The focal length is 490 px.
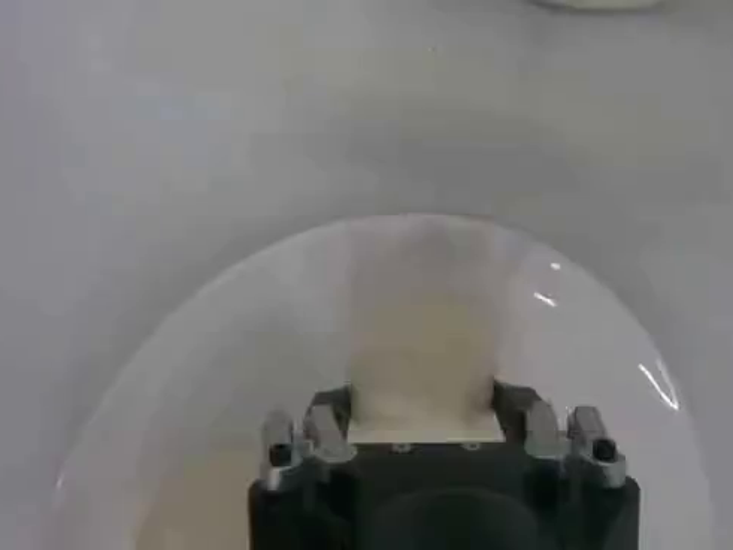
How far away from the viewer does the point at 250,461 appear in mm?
224

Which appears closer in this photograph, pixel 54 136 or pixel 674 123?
pixel 54 136

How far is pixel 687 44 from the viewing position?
0.942 ft

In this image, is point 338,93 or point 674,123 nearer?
point 338,93

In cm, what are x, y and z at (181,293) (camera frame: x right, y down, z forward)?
(-8.5, 0.9, 23.0)

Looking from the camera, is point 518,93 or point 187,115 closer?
point 187,115

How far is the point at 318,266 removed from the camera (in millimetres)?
220

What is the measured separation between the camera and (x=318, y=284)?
0.22 m

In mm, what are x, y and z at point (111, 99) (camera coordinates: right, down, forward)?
(-117, -80, 232)

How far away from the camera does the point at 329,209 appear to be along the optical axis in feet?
0.80

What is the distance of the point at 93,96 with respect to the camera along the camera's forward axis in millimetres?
231

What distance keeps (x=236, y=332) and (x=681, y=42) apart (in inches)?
12.23

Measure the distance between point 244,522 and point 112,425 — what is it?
0.07 m

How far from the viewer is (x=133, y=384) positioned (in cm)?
20.4

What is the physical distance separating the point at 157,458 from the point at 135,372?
0.04 m

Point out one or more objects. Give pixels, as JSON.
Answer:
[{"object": "baozi", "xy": [423, 351]}]

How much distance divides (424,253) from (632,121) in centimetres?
16.0

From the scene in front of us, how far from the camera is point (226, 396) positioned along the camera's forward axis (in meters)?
0.22
